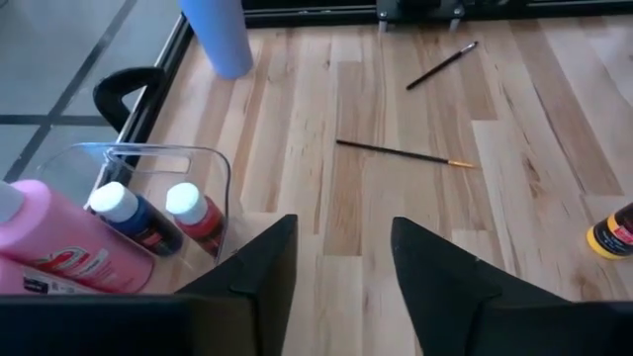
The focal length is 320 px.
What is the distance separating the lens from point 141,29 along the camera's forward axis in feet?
6.888

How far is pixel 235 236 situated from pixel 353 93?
0.239 m

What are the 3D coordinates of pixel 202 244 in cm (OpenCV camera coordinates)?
(-10.2, 5.6, 27.9)

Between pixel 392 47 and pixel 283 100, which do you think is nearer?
pixel 283 100

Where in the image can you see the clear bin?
(148, 148)

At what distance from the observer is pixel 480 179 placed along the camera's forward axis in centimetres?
34.5

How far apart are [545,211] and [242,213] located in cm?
31.1

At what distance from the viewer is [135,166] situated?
390 mm

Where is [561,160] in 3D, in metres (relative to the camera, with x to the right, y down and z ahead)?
(0.266, -0.022, 0.348)

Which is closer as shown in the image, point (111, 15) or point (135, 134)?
point (135, 134)

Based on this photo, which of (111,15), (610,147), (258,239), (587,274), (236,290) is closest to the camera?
(236,290)

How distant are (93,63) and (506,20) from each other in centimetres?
226.0

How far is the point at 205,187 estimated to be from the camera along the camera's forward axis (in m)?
0.368

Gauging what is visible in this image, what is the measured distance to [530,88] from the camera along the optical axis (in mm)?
408

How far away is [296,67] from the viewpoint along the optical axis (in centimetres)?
46.5

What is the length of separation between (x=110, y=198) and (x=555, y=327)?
280 millimetres

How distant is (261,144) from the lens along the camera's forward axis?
15.53 inches

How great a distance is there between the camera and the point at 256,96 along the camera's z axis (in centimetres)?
44.0
